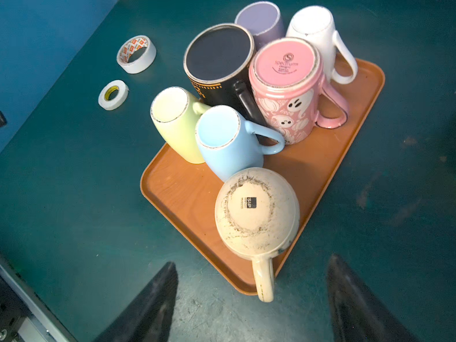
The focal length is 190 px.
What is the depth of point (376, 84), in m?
0.325
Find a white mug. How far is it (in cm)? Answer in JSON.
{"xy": [312, 24], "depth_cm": 25.1}
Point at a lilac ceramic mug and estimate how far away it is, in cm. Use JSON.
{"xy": [258, 17], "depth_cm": 30.3}
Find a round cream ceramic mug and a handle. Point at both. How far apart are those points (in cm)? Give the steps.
Round cream ceramic mug: pixel (256, 203), depth ≈ 20.3 cm
Handle: pixel (262, 265), depth ≈ 20.0 cm
Gap across the image ≈ 6.0 cm
Depth gap = 20.3 - 20.0 = 0.3 cm
Straight-line distance = √(gap across the image² + depth gap²) = √(6.0² + 0.3²) = 6.0 cm
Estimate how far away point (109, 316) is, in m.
0.288
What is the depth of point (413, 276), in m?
0.229
